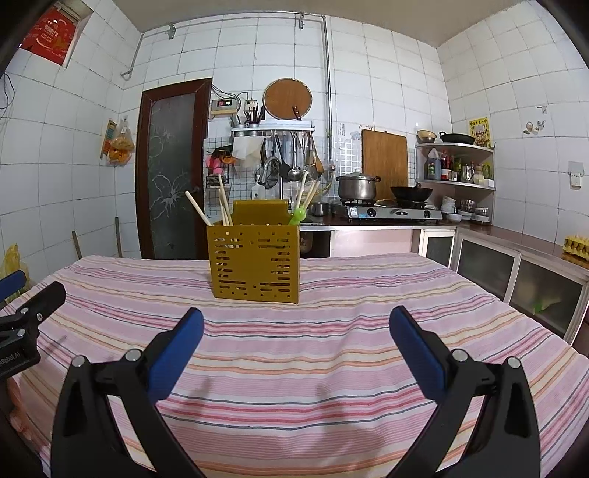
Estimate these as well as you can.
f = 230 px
Comparing the corner shelf seen at <456, 166> and the pot seen at <356, 185>, the smaller distance from the camera belongs to the pot.
The longest measurement of the pot seen at <356, 185> is around 0.2 meters.
Measured in 3D, the distance from the pot seen at <356, 185> to the corner shelf seen at <456, 166> is 1.1 meters.
The camera sees the green utensil seen at <297, 216> at a depth of 0.3 meters.
Measured point to point, the dark door seen at <169, 172> and the green utensil seen at <297, 216> are 1.6 meters apart.
